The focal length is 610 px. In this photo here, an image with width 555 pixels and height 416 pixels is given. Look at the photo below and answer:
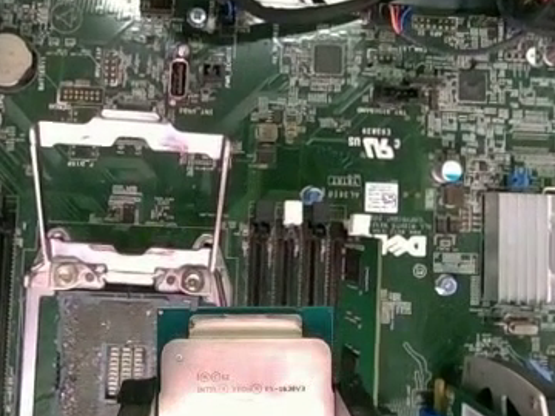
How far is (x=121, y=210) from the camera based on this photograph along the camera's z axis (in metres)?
0.226

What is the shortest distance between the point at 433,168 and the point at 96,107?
0.133m

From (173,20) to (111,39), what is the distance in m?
0.025

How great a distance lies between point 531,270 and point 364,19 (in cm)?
11.4

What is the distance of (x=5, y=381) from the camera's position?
0.720ft

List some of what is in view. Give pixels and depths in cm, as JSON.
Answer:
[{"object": "open socket", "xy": [107, 369], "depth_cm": 22.3}, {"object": "grey cover", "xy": [128, 130], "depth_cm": 22.6}, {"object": "circuit board", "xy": [413, 131], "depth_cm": 24.5}]

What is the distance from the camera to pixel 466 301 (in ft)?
0.815

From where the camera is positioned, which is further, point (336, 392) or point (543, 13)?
point (543, 13)

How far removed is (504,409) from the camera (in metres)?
0.199

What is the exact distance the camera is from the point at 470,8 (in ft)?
0.854

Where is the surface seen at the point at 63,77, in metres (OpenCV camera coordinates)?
(-0.081, -0.049, 0.222)

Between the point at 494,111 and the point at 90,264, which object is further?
the point at 494,111

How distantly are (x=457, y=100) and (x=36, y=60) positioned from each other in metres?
0.164

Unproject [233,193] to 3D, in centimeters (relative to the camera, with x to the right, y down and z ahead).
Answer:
(-1.7, -0.6, 23.3)

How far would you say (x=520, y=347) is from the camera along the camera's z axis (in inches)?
9.96

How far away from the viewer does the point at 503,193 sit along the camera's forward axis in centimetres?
24.0

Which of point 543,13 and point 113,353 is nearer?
point 113,353

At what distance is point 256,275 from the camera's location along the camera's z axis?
0.231m
